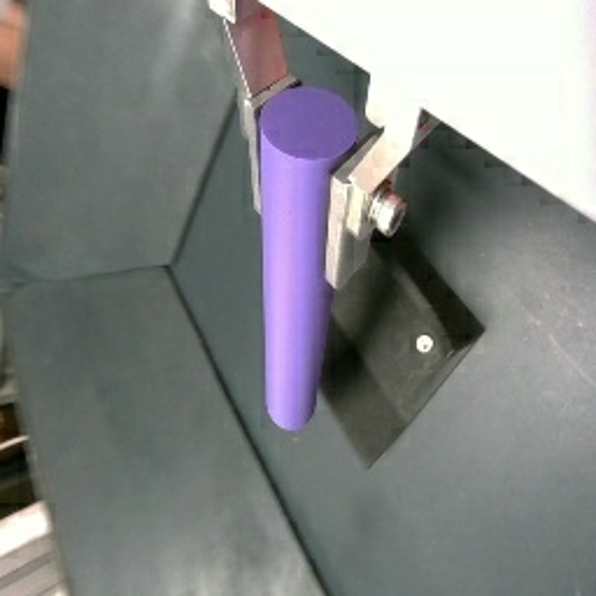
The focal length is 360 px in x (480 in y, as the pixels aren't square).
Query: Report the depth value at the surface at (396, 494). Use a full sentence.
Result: From where the picture was taken, the surface at (396, 494) is about 290mm away.
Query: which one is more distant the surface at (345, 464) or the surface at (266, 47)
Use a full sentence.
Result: Given the surface at (345, 464) and the surface at (266, 47), the farther one from the lens is the surface at (345, 464).
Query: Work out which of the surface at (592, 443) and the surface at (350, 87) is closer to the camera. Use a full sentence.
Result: For the surface at (592, 443) versus the surface at (350, 87), closer to the camera is the surface at (592, 443).
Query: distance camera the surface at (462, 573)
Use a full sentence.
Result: The camera's distance to the surface at (462, 573) comes out to 260mm.
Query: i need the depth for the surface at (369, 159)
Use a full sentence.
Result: In this image, the depth of the surface at (369, 159) is roughly 101mm.
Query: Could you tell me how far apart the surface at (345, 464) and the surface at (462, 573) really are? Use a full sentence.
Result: The vector from the surface at (345, 464) to the surface at (462, 573) has a length of 104mm.
